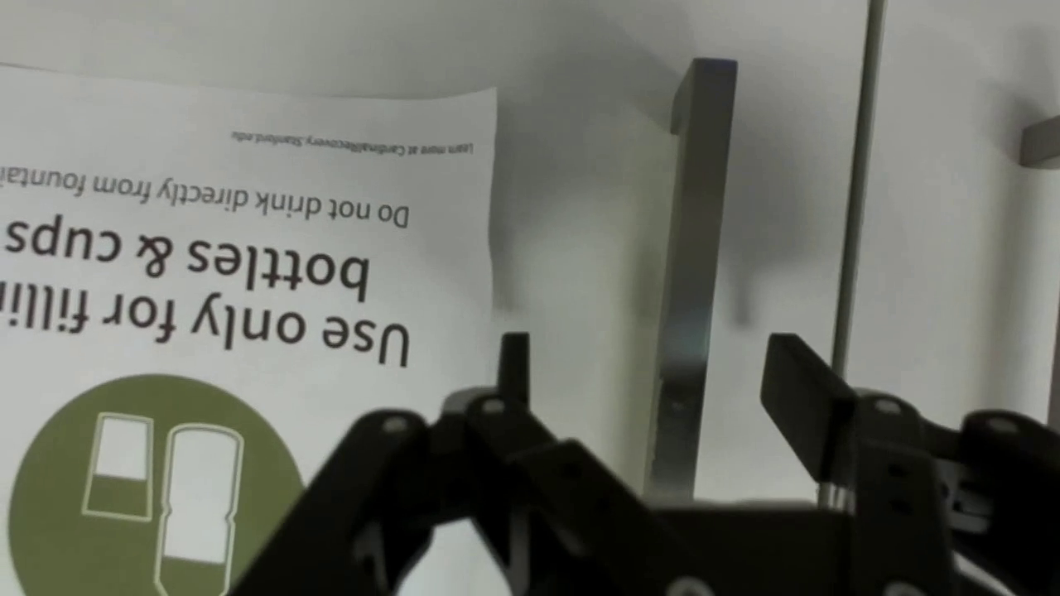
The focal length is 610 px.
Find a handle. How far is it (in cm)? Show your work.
Pixel: (694, 215)
Edges: (666, 277), (714, 282)
Apparent span = sqrt((714 - 666)^2 + (282 - 277)^2) = 48 px
True span ≈ 1.3 cm
Distance from the camera = focal length * true span / apparent span = 610 * 1.3 / 48 = 16.5 cm
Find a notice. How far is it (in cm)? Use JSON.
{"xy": [248, 249], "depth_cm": 19.4}
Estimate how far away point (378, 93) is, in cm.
19.5
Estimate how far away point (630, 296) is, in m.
0.191
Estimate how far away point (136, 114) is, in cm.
19.8
